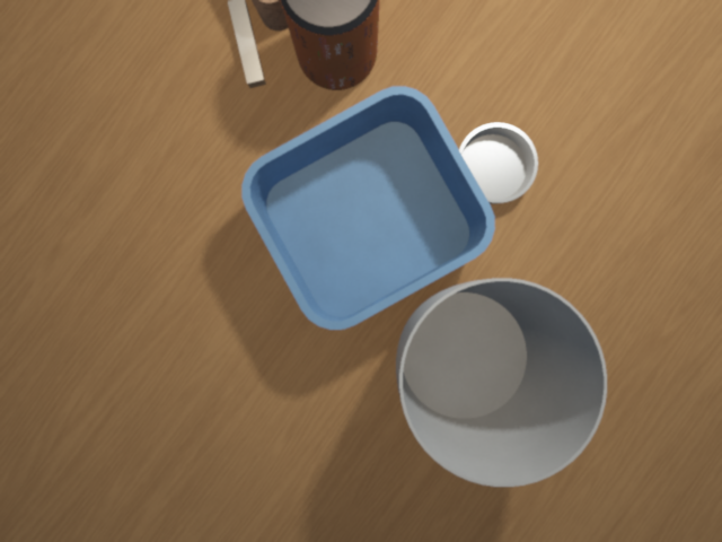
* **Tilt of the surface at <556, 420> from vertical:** 2°
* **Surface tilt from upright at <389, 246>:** 90°
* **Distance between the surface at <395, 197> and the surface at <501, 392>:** 0.199 m
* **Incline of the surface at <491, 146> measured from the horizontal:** 0°
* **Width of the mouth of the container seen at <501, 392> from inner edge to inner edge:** 0.129 m
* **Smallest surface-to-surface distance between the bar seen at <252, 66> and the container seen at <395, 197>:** 0.081 m
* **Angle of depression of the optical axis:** 88°
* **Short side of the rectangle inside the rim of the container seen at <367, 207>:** 0.137 m
